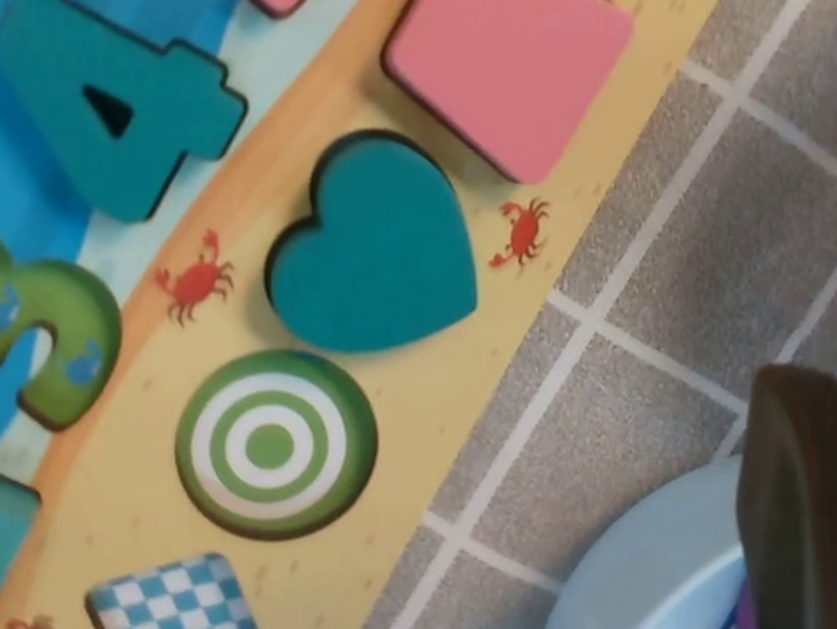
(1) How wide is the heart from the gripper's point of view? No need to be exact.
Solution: Approximately 33 millimetres.
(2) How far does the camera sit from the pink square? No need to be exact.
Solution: Approximately 170 millimetres.
